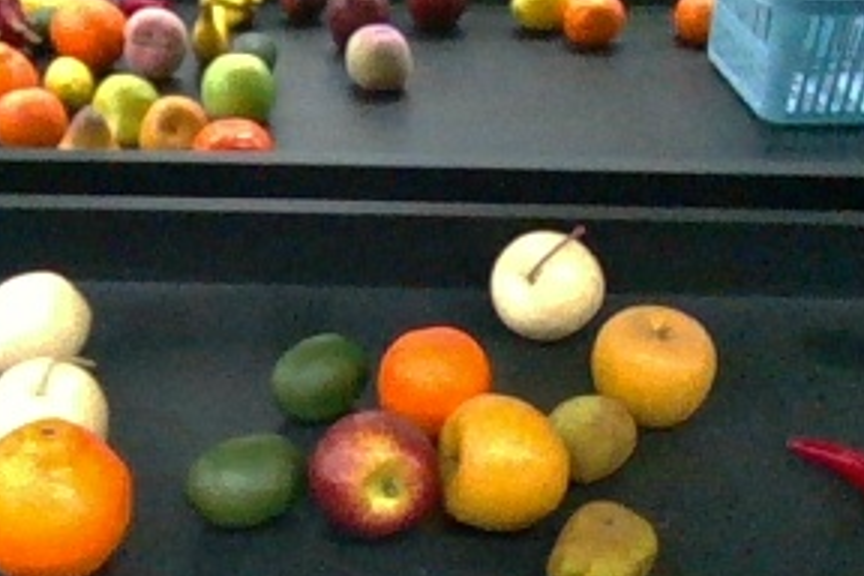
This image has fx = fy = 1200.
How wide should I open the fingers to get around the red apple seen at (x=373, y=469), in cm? 8.1
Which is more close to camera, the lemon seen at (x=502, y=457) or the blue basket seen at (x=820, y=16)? lemon
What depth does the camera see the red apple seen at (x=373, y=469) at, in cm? 74.3
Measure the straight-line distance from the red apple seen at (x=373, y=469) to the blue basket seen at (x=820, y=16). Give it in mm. 951
